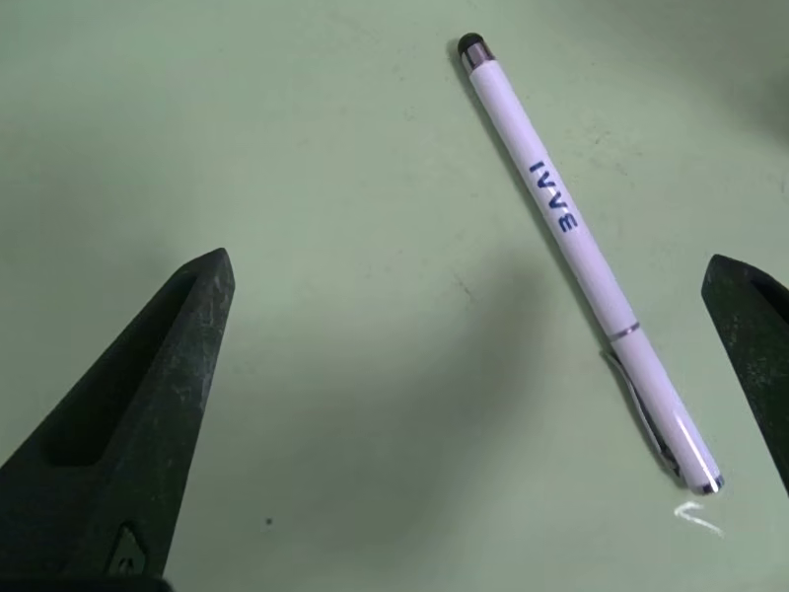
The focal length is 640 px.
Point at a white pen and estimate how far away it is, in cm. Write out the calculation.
Position in the image: (670, 426)
Edges: (461, 39), (705, 493)
Size in pixels = √((705 - 461)² + (493 - 39)²) = 515 px
True size ≈ 13.6 cm
Depth = focal length × true size / size in pixels = 640 × 13.6 / 515 = 16.9 cm
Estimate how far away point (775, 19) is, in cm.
18.7
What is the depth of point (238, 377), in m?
0.166
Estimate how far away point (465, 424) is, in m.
0.168
